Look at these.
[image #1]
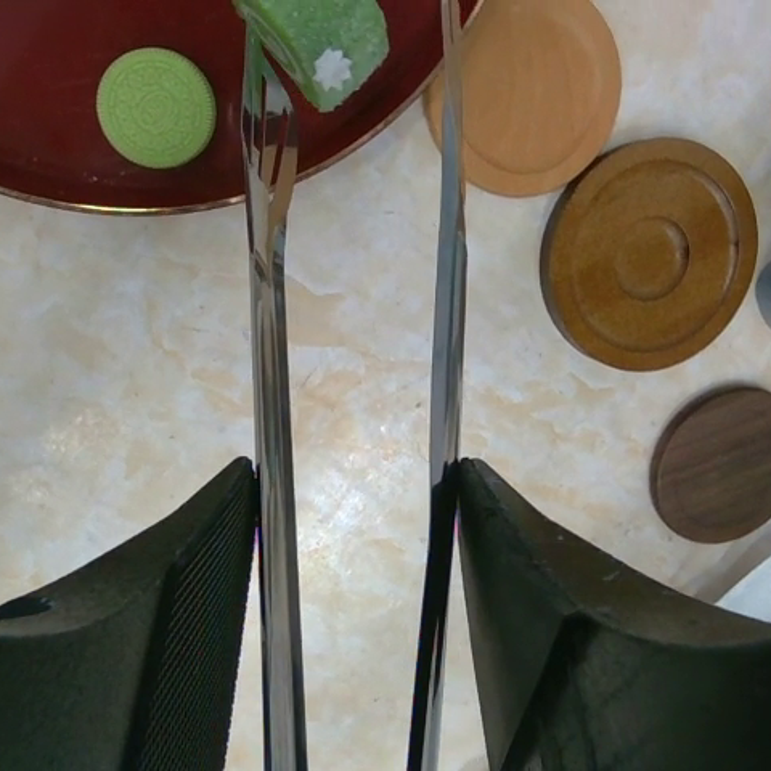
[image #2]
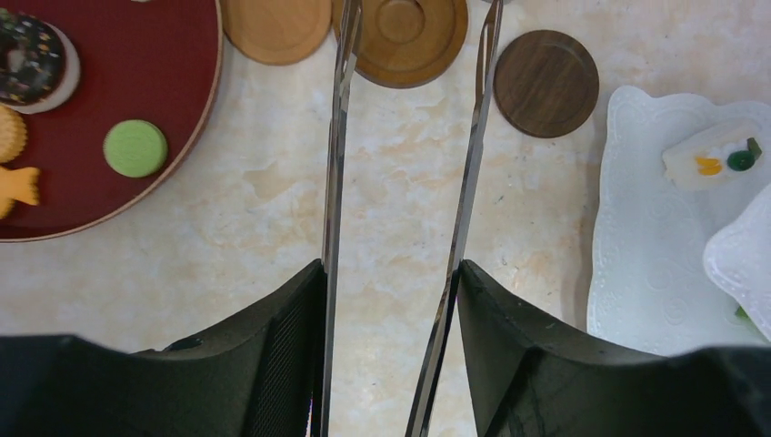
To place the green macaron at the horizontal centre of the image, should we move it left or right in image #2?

Right

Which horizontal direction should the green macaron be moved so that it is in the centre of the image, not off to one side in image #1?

Right

